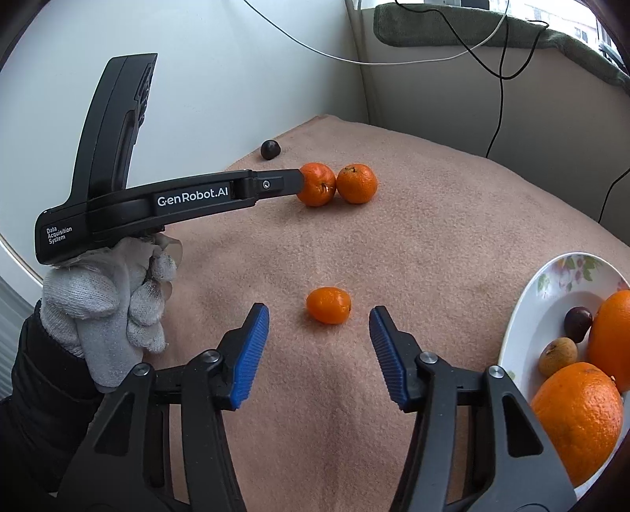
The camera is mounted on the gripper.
The depth of pixel (x=477, y=216) is 17 cm.
As the crow flies, pixel (x=429, y=328) to pixel (x=113, y=306) is 18 cm.
Pixel (x=355, y=355) appears at a camera distance of 14 cm.
In camera coordinates, pixel (x=429, y=328) has a depth of 13 cm.
The camera depth at pixel (x=364, y=54) is 34 cm.
